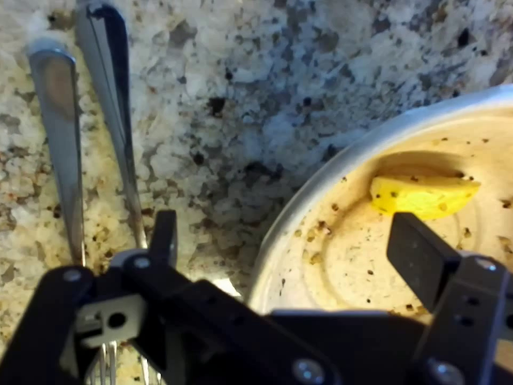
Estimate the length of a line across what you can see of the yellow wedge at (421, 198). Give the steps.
True span ≈ 4.9 cm
Endpoints: (371, 197), (471, 199)
Span in the image = √((471 - 371)² + (199 - 197)²) = 100 px
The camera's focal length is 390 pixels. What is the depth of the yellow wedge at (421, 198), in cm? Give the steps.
Depth = focal length × true span / span in the image = 390 × 4.9 / 100 = 19.1 cm
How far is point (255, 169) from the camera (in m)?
0.21
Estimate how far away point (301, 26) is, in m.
0.19
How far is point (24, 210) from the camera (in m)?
0.20
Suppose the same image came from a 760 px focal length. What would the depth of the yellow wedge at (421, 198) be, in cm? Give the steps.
Depth = focal length × true span / span in the image = 760 × 4.9 / 100 = 37.2 cm
